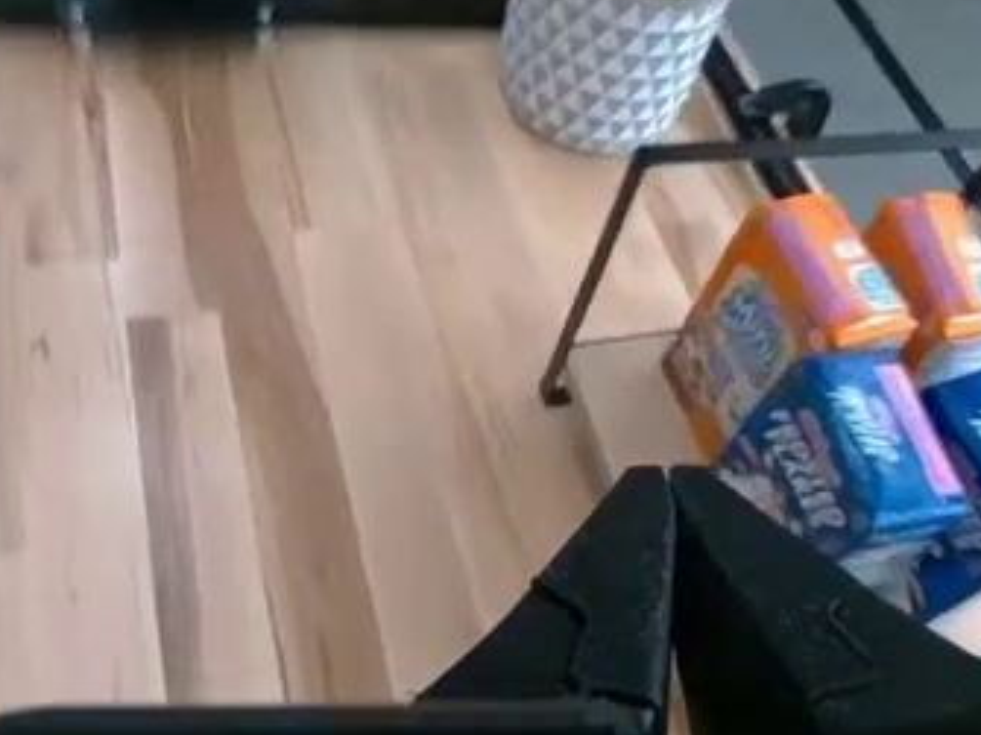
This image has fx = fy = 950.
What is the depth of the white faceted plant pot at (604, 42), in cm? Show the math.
True size ≈ 12.7 cm
Edges: (504, 22), (697, 71)
Apparent size = √((697 - 504)² + (71 - 22)²) = 199 px
Depth = focal length × true size / apparent size = 950 × 12.7 / 199 = 60.6 cm
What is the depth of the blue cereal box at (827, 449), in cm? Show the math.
True size ≈ 7.4 cm
Edges: (789, 372), (875, 545)
Apparent size = √((875 - 789)² + (545 - 372)²) = 193 px
Depth = focal length × true size / apparent size = 950 × 7.4 / 193 = 36.4 cm
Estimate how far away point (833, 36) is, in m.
2.422
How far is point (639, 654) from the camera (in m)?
0.064
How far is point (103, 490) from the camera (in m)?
0.427
